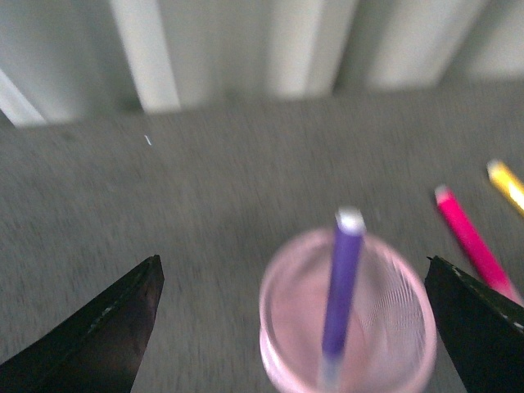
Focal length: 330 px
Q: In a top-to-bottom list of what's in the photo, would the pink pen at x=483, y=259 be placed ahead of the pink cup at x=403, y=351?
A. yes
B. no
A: A
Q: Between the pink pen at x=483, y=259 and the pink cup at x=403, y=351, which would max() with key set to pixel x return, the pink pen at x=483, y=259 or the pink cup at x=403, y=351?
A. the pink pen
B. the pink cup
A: A
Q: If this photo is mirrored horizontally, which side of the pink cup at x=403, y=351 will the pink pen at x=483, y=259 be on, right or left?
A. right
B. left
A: B
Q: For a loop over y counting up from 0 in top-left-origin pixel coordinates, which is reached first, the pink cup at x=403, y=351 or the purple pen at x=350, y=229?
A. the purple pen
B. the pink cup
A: A
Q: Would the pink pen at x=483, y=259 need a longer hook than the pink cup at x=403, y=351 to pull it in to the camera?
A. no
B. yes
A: B
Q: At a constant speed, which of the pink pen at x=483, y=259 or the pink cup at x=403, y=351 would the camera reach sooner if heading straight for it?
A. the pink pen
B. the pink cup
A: B
